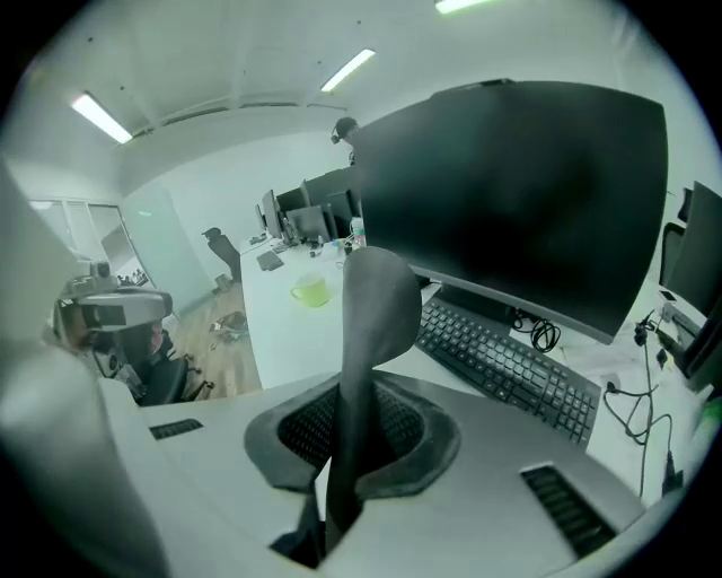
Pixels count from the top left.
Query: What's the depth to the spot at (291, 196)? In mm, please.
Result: 1812 mm
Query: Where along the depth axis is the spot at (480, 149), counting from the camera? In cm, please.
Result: 16.6 cm
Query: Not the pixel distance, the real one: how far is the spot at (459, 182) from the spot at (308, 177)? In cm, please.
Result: 386.9 cm
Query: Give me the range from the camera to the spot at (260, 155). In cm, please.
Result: 249.1 cm
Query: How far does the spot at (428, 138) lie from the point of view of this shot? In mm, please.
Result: 210 mm
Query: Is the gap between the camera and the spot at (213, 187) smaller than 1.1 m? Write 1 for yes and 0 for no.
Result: 0
